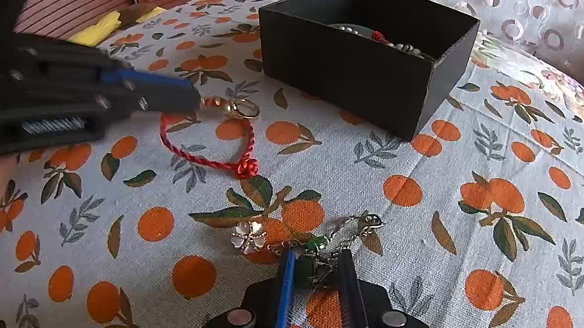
Tell me how far into the scene the orange-print bedspread located at <491, 246> sits, measured from the camera. Give it in centimetres. A rough figure will do. Leave out the unit. Answer: 14
Locate a black open box and estimate the distance from the camera (centimetres). Answer: <356, 68>, 17 centimetres
Is the pale flower charm small enough across to fit a 3.8 centimetres opening? True or false? Answer: true
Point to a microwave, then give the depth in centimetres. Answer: not in frame
